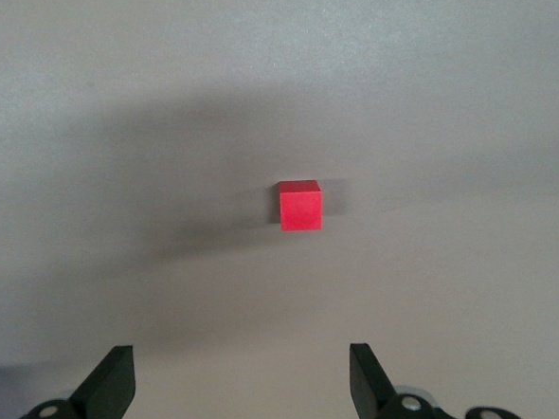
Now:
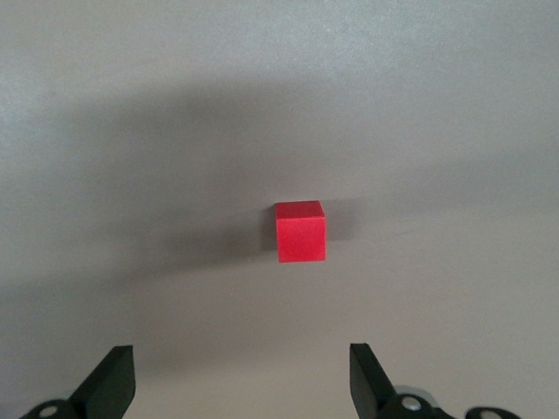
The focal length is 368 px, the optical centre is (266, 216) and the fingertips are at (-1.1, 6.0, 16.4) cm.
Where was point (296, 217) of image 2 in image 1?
[297, 192]
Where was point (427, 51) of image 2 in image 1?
[408, 53]
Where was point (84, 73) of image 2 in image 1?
[119, 67]
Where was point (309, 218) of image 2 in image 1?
[308, 192]
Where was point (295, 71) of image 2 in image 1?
[297, 68]
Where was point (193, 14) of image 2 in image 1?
[213, 19]
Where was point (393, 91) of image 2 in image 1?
[380, 87]
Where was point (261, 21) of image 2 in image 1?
[269, 26]
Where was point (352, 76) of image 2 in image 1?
[345, 73]
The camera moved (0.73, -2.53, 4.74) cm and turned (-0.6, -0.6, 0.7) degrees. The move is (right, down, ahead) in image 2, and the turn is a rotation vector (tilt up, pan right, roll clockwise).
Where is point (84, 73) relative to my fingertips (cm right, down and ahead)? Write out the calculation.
Match in image 1: (119, 67)
Lens distortion: small
Without the rotation = (119, 67) rotated by (0.6, 0.6, -0.7) degrees = (121, 65)
Parallax in x = 121 − 84 = 37 px
Pixels from centre = 121 − 266 = -145 px
Depth = (focal length × move right − pixels from centre × move ahead) / parallax = (368 × 0.73 − (-145) × 4.74) / 37 = (268.64 − (-687.3)) / 37 = 955.94 / 37 = 25.8 cm
Right of the camera ≈ -12.9 cm
Down from the camera ≈ -10.2 cm
Offset = (right, down, depth) − fingertips = (-12.9, -10.2, 25.8) − (-1.1, 6.0, 16.4) = (-11.8, -16.2, 9.4) cm
If I closed now, would that point be between the fingertips? no
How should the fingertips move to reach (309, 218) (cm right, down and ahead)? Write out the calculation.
Match in image 1: (308, 192)
Lens distortion: small
Without the rotation = (308, 192) rotated by (0.6, 0.6, -0.7) degrees = (312, 188)
Parallax in y = 188 − 218 = -30 px
Pixels from centre = 188 − 216 = -28 px
Depth = (focal length × move down − pixels from centre × move ahead) / parallax = (368 × (-2.53) − (-28) × 4.74) / (-30) = (-931.04 − (-132.72)) / (-30) = -798.32 / (-30) = 26.6 cm
Right of the camera = (x − centre x) × depth / focal length = (309 − 266) × 26.6 / 368 = 3.1 cm
Down from the camera = (y − centre y) × depth / focal length = (218 − 216) × 26.6 / 368 = 0.1 cm
Offset = (right, down, depth) − fingertips = (3.1, 0.1, 26.6) − (-1.1, 6.0, 16.4) = (4.2, -5.9, 10.2) cm
If I closed now, would that point be between the fingertips? no
